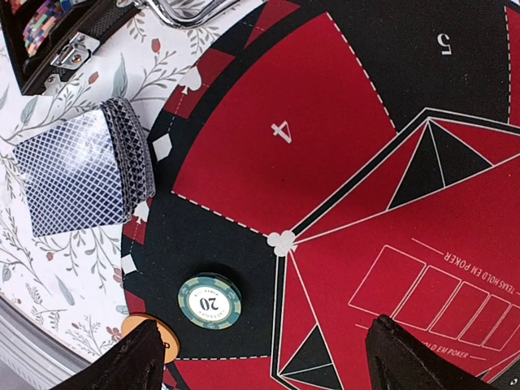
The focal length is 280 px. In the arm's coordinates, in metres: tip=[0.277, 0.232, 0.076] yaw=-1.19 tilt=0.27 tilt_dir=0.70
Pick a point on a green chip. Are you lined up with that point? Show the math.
Green chip: pixel (210, 300)
Where the gripper would land: (273, 262)
Gap right in the image ≈ -0.038 m
Gap up in the image ≈ -0.022 m
Image right, in the arm's axes = (cos(yaw), sin(yaw)) = (cos(-1.19), sin(-1.19)) = (0.372, -0.928)
Image up, in the arm's axes = (-sin(yaw), cos(yaw)) = (0.928, 0.372)
Move = gap right × image right + gap up × image up = -0.038 × (0.372, -0.928) + (-0.022) × (0.928, 0.372) = (-0.035, 0.027) m
Goal = tip + move = (0.277, 0.232) + (-0.035, 0.027) = (0.242, 0.259) m
Distance to move = √((-0.035)² + 0.027²) = 0.044 m
Lined up (within 0.02 m)? 0.044 ≥ 0.02, so no
